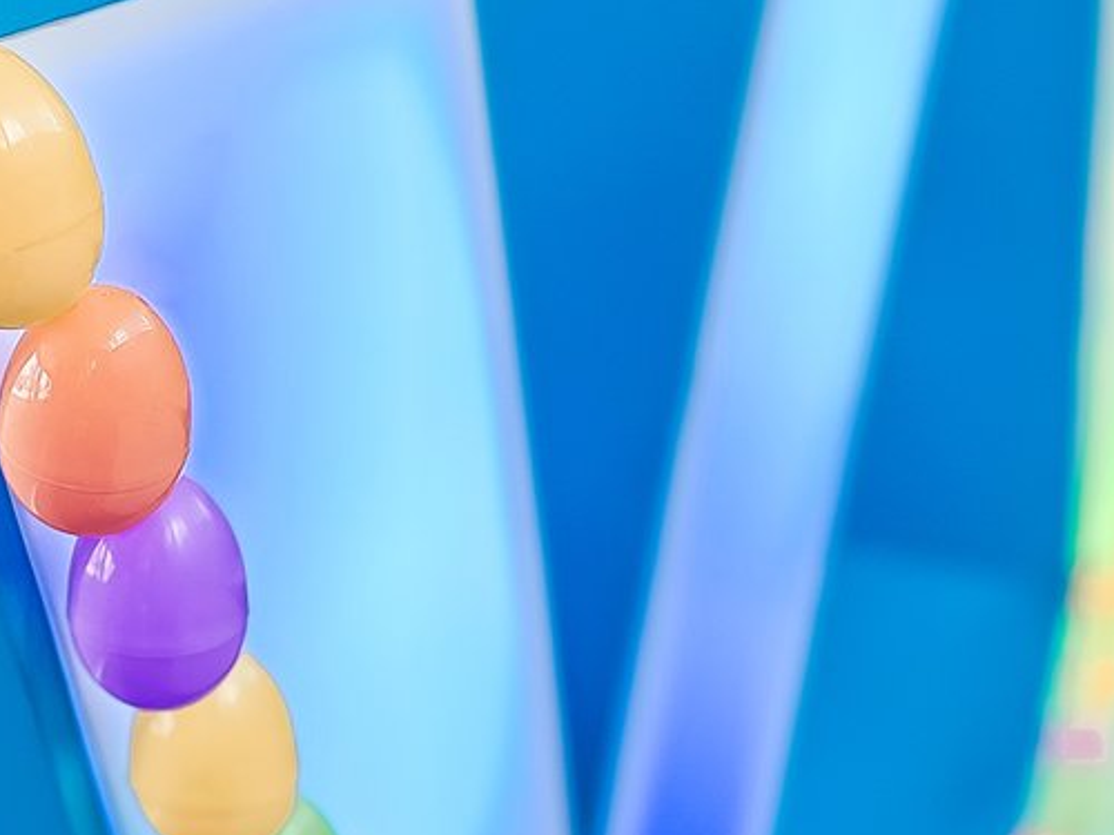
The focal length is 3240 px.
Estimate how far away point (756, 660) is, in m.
1.128
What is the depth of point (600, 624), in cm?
111.7
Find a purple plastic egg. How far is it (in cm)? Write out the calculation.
Pixel: (161, 602)
Endpoints: (130, 704), (197, 482)
Size in the image = √((197 - 130)² + (704 - 482)²) = 232 px
Real size ≈ 5.2 cm
Distance from the camera = focal length · real size / size in the image = 3240 · 5.2 / 232 = 72.6 cm
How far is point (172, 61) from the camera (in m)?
0.769
